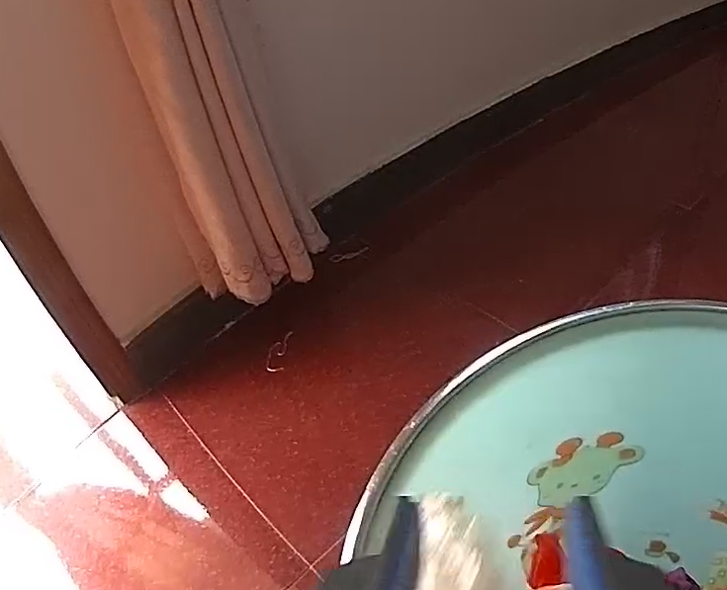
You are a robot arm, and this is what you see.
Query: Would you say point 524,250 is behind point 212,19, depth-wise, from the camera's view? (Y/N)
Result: Y
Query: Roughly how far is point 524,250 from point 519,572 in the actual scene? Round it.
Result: 37 inches
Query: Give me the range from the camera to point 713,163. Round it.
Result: 51 inches
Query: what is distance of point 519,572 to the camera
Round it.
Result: 11 inches
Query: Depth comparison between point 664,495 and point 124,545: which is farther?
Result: Point 124,545
